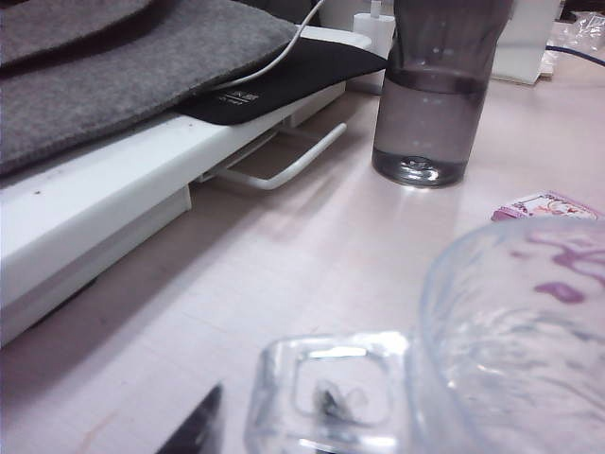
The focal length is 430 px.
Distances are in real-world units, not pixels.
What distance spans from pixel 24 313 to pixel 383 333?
0.495ft

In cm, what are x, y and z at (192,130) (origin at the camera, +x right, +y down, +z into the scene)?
(-6.2, -5.2, 22.6)

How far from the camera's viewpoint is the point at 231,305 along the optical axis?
20.4 centimetres

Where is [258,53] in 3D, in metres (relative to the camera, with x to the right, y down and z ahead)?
(-0.035, -0.119, 0.293)

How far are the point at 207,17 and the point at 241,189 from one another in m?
0.140

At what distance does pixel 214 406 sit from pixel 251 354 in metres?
0.027

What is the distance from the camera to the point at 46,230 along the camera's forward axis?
15.0 centimetres

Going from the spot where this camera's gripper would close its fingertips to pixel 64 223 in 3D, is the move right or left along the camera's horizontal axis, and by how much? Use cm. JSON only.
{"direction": "left", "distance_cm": 7.9}

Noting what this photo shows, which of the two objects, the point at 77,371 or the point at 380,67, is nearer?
the point at 77,371

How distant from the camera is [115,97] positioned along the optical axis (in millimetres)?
222

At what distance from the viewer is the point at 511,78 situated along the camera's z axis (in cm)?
53.5

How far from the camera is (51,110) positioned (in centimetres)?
20.6

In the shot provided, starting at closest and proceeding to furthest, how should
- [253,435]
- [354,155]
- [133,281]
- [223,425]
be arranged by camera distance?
[253,435] → [223,425] → [133,281] → [354,155]

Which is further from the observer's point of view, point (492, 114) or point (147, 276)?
point (492, 114)

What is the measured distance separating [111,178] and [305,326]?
10.6 cm

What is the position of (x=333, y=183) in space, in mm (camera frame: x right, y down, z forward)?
(16, -32, 307)

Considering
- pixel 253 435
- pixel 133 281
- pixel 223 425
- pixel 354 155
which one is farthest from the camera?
pixel 354 155

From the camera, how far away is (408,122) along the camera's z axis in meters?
0.288

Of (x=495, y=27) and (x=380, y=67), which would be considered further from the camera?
(x=380, y=67)

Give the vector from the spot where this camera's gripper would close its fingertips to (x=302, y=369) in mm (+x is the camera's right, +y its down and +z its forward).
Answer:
(6, 20, 81)

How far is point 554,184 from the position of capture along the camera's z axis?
1.055 ft

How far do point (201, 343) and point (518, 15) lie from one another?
520mm

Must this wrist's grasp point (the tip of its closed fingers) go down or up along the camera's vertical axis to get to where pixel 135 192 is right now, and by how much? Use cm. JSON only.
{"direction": "up", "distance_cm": 5.3}

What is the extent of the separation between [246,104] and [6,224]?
143 millimetres

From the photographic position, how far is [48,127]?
0.191 meters

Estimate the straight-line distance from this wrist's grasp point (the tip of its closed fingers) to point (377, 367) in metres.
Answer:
0.093

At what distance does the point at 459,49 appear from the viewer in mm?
259
